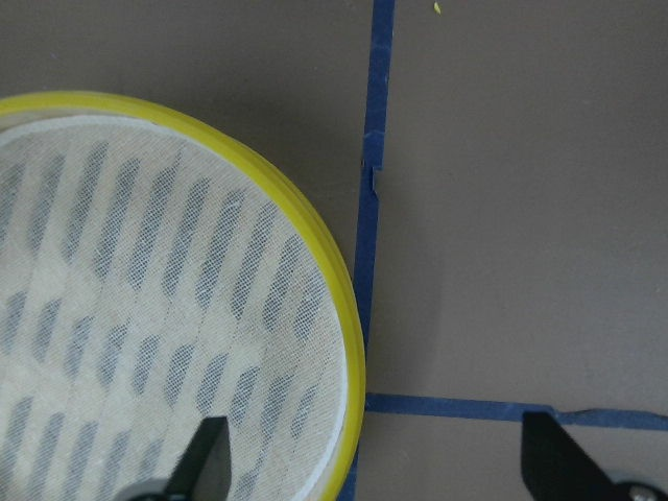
Prompt: So how far away from us is the point at (416,258) in this picture? Reply in plain English.
Response: Roughly 243 mm.

Prompt: What distance is the point at (340,267) from the camera at? Reply in plain English.
Response: Maybe 183 mm.

Prompt: distance from camera to the point at (50,355)? Reply in plain English.
Response: About 222 mm.

